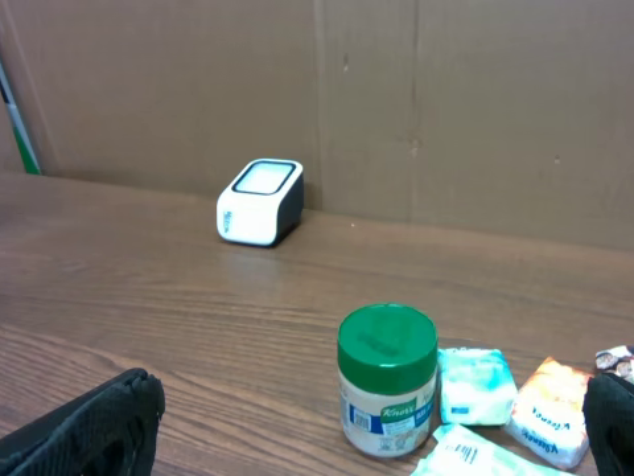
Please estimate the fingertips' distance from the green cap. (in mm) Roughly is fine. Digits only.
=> 183
